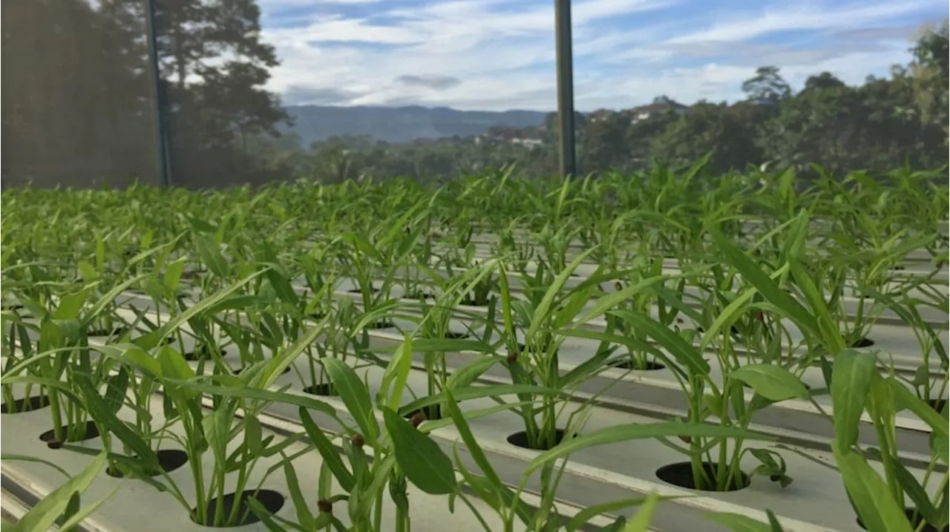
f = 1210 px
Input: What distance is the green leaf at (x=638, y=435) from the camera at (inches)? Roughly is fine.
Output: 22 inches, roughly.
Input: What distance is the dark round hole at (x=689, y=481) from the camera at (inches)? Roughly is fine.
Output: 26 inches, roughly.
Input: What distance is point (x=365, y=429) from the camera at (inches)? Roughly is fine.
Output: 23 inches, roughly.
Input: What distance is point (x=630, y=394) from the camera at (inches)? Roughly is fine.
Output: 29 inches, roughly.
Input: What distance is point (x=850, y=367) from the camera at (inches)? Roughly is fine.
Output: 22 inches, roughly.
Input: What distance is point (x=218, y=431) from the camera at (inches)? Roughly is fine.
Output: 24 inches, roughly.
